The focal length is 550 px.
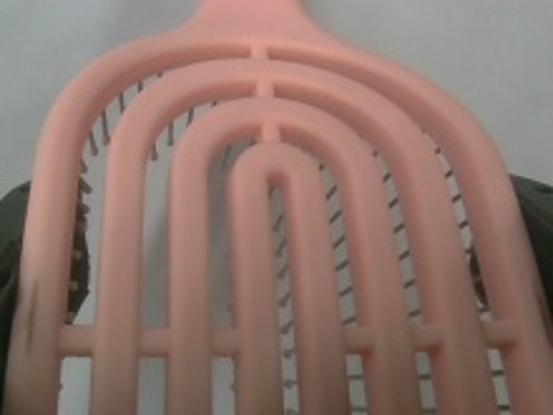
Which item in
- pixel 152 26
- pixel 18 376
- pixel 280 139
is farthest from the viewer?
pixel 152 26

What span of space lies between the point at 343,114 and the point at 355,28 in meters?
0.074

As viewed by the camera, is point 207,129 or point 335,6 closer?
point 207,129

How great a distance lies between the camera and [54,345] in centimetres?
6.7

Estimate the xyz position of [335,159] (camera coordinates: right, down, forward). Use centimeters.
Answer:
(0.9, -0.8, 8.7)

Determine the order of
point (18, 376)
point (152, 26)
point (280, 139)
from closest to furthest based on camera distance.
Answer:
point (18, 376) → point (280, 139) → point (152, 26)

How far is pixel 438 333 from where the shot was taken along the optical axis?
0.242 ft

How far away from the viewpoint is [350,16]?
159mm

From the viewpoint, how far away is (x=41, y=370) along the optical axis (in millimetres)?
66

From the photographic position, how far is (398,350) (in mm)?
72

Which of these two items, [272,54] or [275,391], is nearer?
[275,391]

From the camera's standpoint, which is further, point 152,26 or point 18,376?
point 152,26

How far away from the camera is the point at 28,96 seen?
14.8cm

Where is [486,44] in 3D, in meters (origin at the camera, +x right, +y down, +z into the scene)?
(0.061, -0.048, 0.163)

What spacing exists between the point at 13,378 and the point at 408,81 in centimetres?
7.8

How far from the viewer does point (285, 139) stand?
0.295 feet

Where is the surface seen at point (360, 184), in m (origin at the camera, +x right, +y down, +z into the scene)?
(0.013, -0.004, 0.084)

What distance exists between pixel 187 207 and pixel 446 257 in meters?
0.037

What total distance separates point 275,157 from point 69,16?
10.1 centimetres

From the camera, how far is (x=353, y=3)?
0.159 metres

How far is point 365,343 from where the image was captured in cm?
7.2

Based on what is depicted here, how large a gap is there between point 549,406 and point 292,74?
0.061 meters
